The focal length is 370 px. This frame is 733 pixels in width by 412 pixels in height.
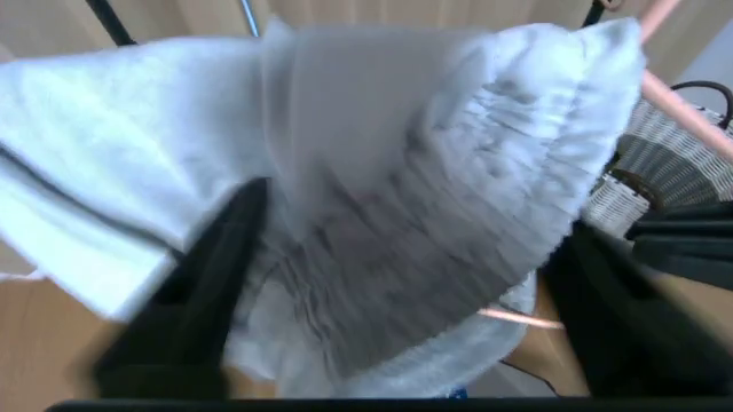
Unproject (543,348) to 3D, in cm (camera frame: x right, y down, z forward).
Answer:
(51.2, 40.8, 105.5)

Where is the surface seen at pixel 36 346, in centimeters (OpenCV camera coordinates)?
(-101.6, 43.6, 114.0)

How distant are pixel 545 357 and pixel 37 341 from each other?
5.029 ft

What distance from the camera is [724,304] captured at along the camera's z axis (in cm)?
106.6

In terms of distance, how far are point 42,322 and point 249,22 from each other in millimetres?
1177

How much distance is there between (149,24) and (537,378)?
1.216m

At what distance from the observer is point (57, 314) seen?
1181 mm

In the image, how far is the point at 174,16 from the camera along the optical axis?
70.8 cm

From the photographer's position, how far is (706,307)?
105.6 cm

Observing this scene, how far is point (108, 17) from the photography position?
437mm

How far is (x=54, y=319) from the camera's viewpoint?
46.23 inches

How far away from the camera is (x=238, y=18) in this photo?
0.703 m

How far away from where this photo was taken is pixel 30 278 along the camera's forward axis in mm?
1232

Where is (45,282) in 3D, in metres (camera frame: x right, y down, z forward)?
(-1.065, 0.256, 1.228)

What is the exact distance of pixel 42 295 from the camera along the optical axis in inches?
47.61
